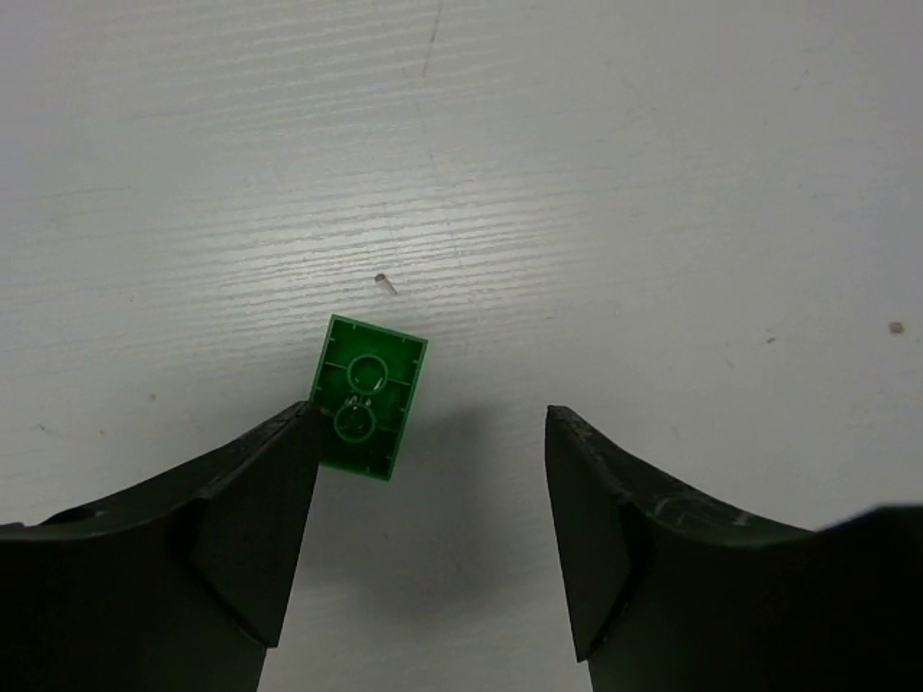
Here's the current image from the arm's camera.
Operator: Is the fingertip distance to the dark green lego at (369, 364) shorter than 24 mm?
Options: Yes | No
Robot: No
